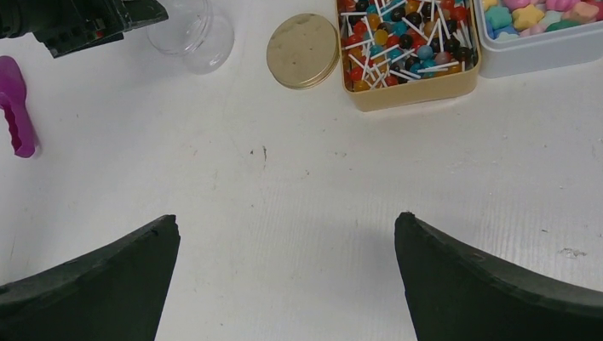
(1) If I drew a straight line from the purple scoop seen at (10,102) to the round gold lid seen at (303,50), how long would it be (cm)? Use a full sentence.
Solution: The vector from the purple scoop seen at (10,102) to the round gold lid seen at (303,50) has a length of 48.2 centimeters.
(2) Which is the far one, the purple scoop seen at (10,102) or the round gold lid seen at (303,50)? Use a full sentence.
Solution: Checking the purple scoop seen at (10,102) against the round gold lid seen at (303,50), the farther from the camera turns out to be the purple scoop.
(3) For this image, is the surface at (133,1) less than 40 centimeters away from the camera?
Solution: Yes.
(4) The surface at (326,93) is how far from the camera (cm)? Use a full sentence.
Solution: The estimated depth of the surface at (326,93) from the camera is 39.2 centimeters.
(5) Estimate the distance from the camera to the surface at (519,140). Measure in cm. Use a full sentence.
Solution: From the lens, the surface at (519,140) is about 32.0 centimeters away.
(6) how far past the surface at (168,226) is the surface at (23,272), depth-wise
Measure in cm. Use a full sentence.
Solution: The depth gap between the surface at (168,226) and the farther surface at (23,272) is 37.9 centimeters.
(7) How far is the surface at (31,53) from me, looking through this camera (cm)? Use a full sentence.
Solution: The estimated depth of the surface at (31,53) from the camera is 59.2 centimeters.
